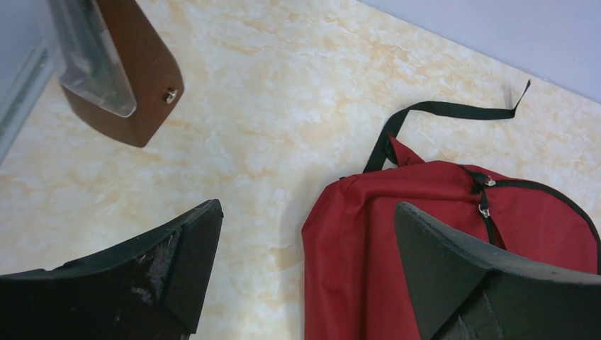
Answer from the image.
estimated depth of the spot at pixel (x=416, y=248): 11.8 cm
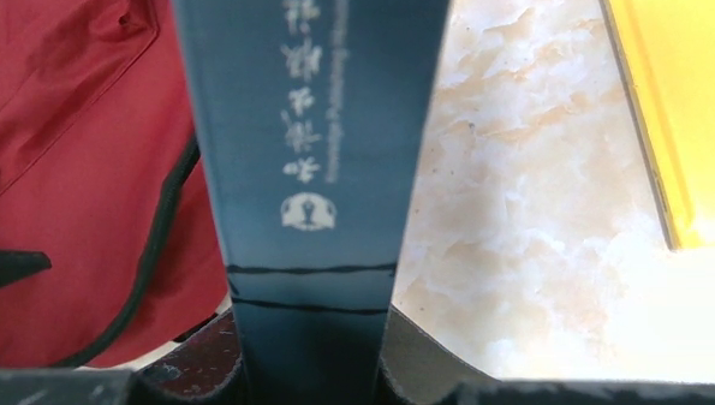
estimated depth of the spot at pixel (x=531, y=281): 28.3 cm
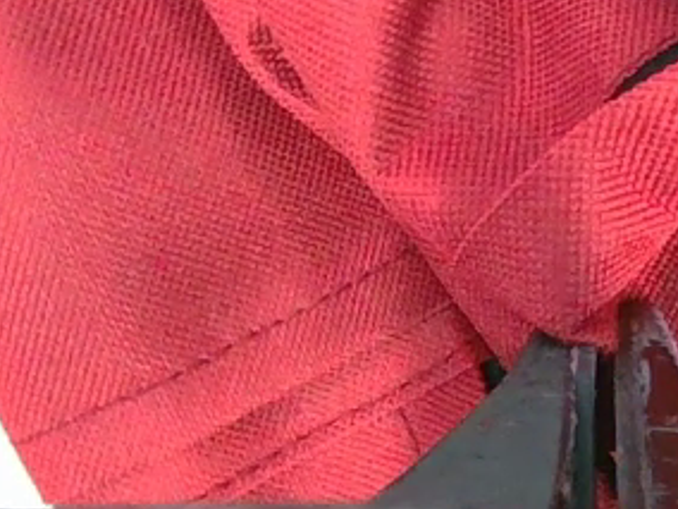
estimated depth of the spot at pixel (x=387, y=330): 14.8 cm
